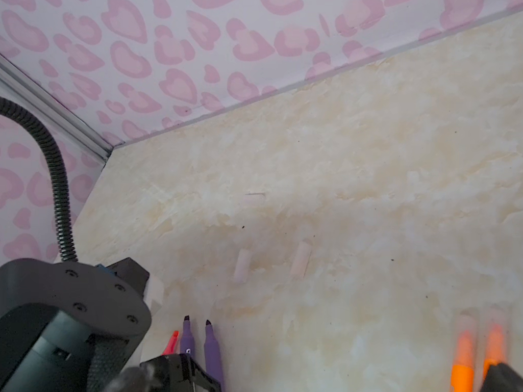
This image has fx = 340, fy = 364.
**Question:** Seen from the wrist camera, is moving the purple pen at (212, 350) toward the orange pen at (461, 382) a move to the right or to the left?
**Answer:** Right

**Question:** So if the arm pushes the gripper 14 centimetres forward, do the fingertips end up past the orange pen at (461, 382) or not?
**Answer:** Yep

